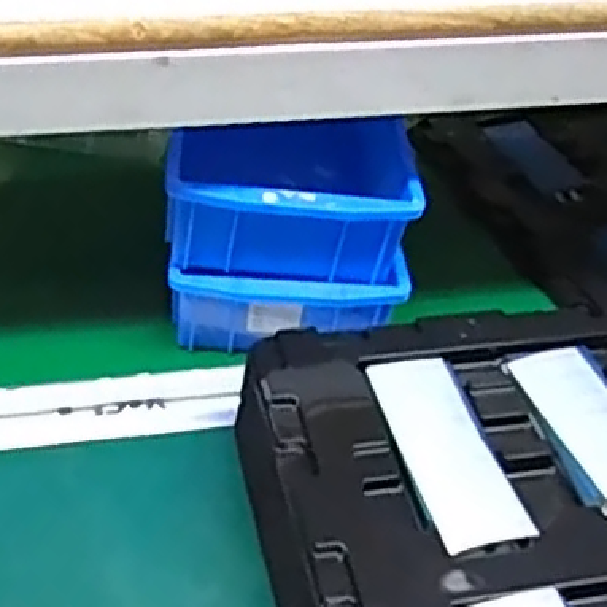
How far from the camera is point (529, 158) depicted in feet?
2.449

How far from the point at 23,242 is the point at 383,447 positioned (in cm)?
46.5

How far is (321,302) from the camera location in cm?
53.3

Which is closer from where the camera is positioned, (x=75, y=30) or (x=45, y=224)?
(x=75, y=30)

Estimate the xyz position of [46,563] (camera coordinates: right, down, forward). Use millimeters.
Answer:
(-123, 124, 461)

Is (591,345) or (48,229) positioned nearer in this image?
(591,345)

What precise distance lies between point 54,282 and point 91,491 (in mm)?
411

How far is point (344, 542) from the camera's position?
16.03 inches

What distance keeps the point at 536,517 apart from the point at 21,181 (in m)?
0.478

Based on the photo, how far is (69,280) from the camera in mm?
875

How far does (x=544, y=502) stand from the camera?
0.439 metres

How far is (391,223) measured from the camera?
50.3 cm

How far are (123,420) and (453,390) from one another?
182 mm

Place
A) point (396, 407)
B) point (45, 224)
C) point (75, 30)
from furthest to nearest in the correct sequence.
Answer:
point (45, 224)
point (396, 407)
point (75, 30)

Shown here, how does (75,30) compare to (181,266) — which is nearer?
(75,30)

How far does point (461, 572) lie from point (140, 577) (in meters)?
0.154

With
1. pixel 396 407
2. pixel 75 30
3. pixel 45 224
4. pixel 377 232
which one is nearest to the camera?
pixel 75 30

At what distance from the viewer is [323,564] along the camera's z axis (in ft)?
1.328

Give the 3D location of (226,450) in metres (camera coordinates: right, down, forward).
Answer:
(-0.041, 0.077, 0.514)

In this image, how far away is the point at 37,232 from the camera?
0.801 m

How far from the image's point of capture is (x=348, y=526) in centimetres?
41.8

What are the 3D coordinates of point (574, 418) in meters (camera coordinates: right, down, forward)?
(0.124, 0.052, 0.471)

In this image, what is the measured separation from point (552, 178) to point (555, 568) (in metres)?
0.379
